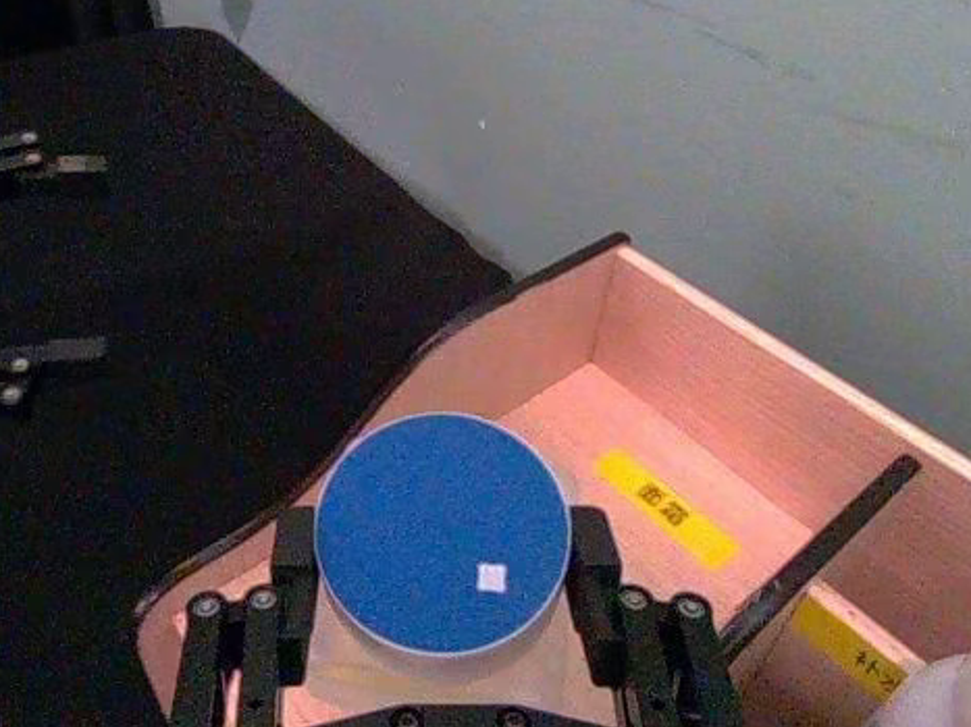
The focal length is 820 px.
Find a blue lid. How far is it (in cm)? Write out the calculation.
Position in the image: (443, 522)
Endpoints: (317, 534), (568, 534)
Span in the image = 568 - 317 = 251 px
True span ≈ 4.5 cm
Distance = focal length × true span / span in the image = 820 × 4.5 / 251 = 14.7 cm
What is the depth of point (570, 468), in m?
0.272
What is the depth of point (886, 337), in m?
0.299
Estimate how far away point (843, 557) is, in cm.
19.8
